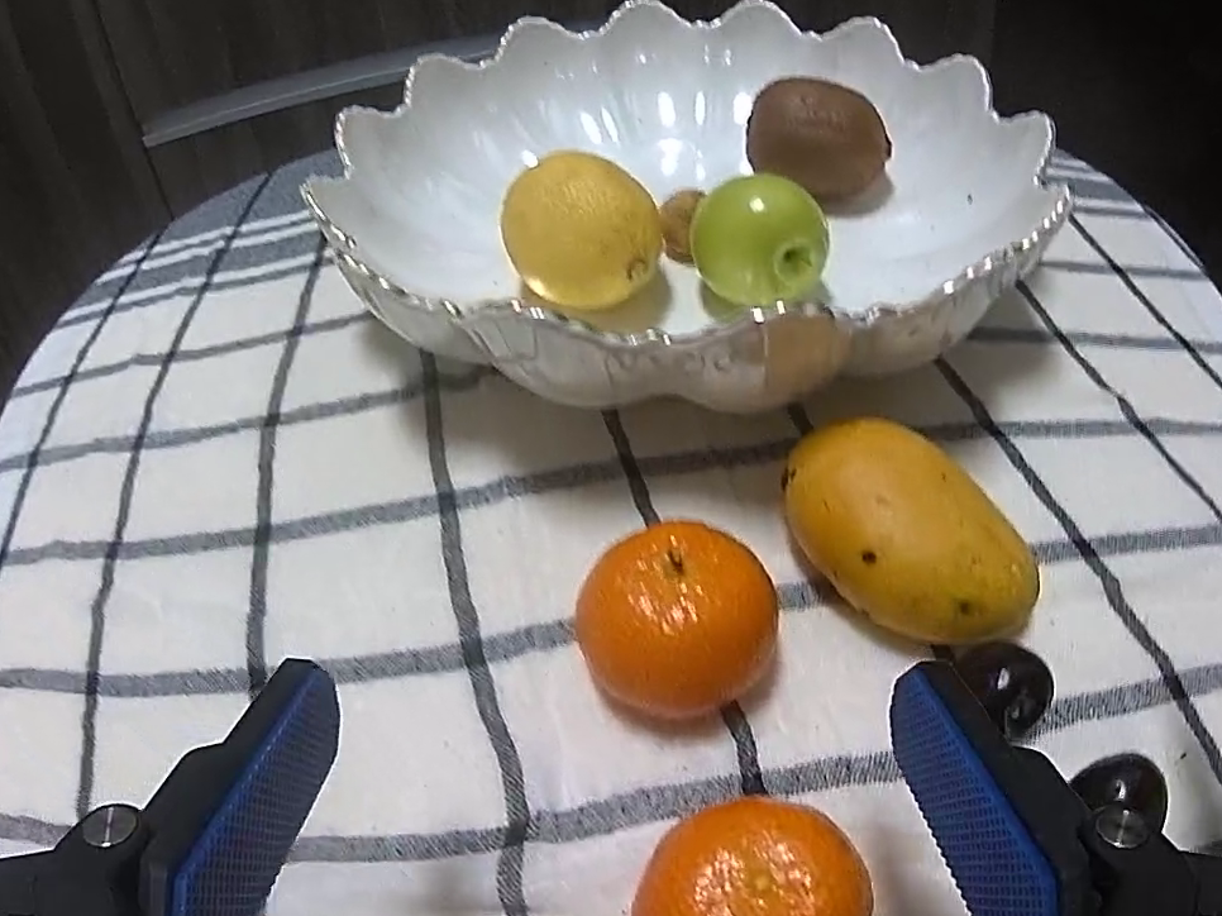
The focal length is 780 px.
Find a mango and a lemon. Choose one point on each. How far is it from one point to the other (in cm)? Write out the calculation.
Mango: pixel (886, 514), depth ≈ 17.8 cm
Lemon: pixel (583, 234), depth ≈ 24.6 cm
Difference across the image ≈ 11.4 cm
Depth difference = 24.6 - 17.8 = 6.8 cm
Total distance = √(difference across the image² + depth difference²) = √(11.4² + 6.8²) = 13.3 cm
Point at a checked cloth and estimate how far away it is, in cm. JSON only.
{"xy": [232, 480], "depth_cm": 24.4}
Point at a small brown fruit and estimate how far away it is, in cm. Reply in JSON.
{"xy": [815, 132], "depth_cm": 28.9}
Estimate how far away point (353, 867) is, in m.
0.155
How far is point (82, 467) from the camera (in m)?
0.255
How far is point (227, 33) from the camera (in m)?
0.653
